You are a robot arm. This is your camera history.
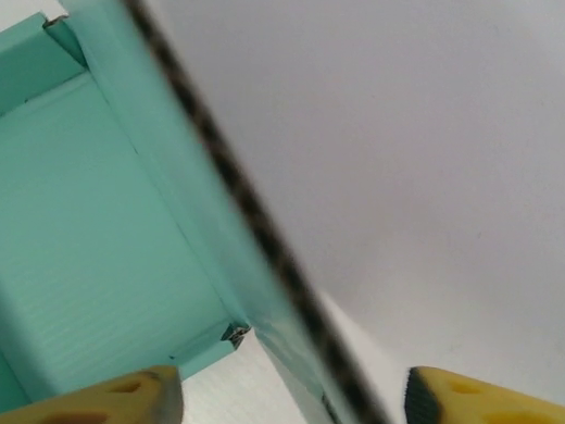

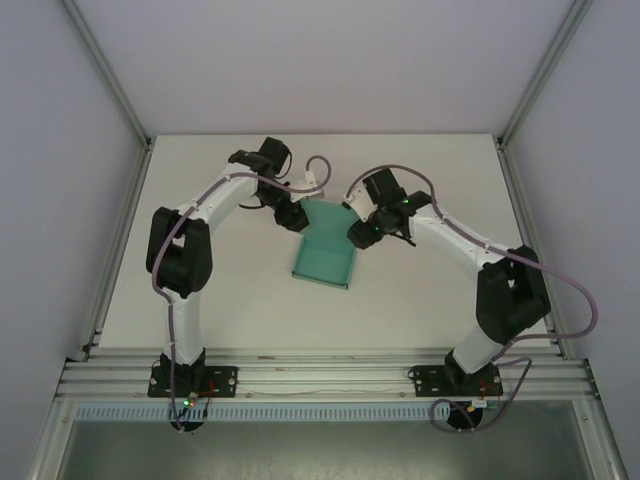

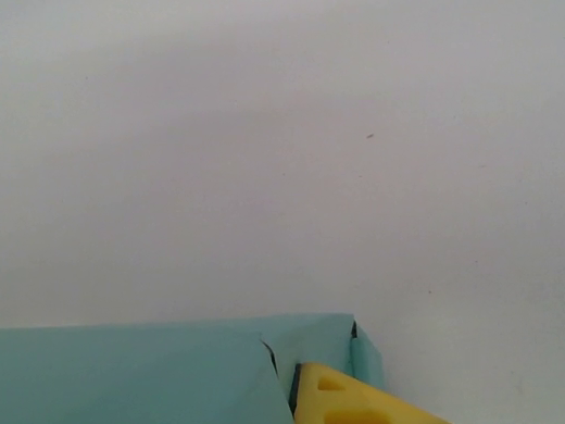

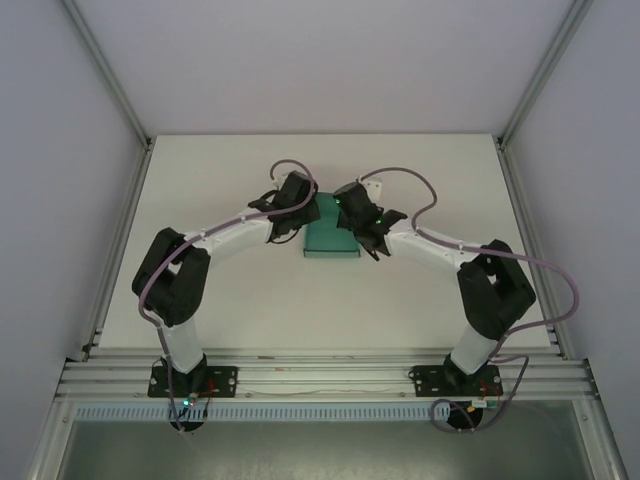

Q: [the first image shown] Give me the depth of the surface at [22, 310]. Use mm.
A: approximately 196 mm
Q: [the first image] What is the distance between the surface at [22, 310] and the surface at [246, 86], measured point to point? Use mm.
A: approximately 148 mm
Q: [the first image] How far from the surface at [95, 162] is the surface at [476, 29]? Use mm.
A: approximately 197 mm
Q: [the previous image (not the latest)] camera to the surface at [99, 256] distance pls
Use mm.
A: approximately 253 mm
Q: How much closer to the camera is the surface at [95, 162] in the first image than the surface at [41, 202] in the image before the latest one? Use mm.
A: 76 mm
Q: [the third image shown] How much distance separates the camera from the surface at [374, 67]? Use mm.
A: approximately 266 mm
